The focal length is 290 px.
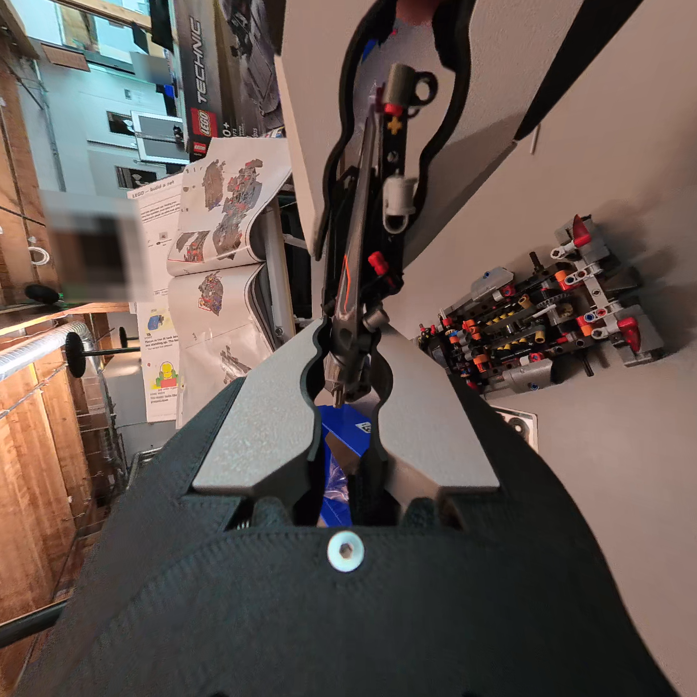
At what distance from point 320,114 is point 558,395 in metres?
0.304

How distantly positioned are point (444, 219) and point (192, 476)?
114 mm

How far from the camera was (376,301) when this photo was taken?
0.377 feet

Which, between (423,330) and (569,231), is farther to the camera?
(423,330)

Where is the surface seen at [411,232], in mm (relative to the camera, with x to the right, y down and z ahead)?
(24, -43, 110)

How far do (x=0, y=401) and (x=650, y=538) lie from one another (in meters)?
6.306

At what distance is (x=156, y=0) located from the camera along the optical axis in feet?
8.151

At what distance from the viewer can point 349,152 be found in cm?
53.4

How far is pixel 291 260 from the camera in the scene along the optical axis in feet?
4.281

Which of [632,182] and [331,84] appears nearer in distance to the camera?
[331,84]

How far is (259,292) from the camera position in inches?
16.86

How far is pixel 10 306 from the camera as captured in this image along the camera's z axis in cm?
420.5

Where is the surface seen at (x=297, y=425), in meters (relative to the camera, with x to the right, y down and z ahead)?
(-0.013, 0.020, 0.077)

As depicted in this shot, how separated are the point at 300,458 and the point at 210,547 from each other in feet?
0.079

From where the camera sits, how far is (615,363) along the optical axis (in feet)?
0.782

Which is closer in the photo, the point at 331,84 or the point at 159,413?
the point at 331,84

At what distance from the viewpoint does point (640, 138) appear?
21.3cm
